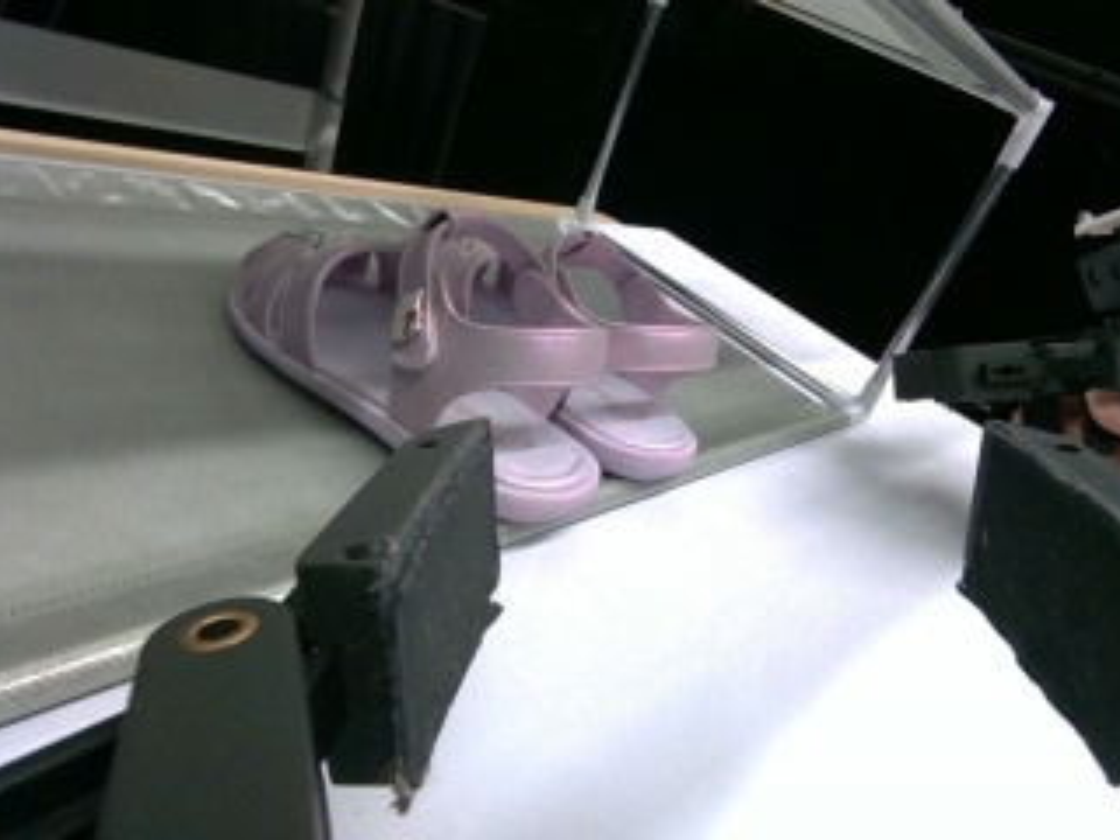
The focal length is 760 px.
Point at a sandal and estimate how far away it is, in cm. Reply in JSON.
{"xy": [404, 351], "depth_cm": 22.5}
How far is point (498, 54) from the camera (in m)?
1.739
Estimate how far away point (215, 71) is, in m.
1.570
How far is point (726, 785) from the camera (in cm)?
19.9
